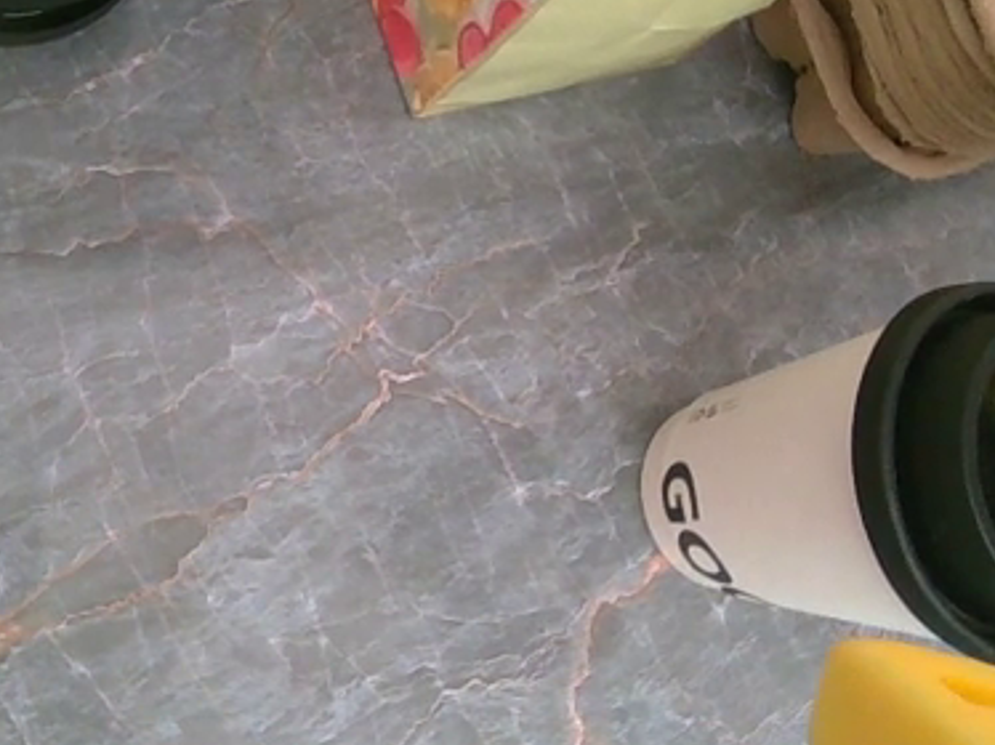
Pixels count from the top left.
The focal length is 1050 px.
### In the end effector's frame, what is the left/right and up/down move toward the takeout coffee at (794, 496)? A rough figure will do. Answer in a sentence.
Go 0.10 m to the right and 0.08 m down.

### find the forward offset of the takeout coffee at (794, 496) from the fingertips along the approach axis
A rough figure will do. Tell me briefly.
Estimated 0.14 m.

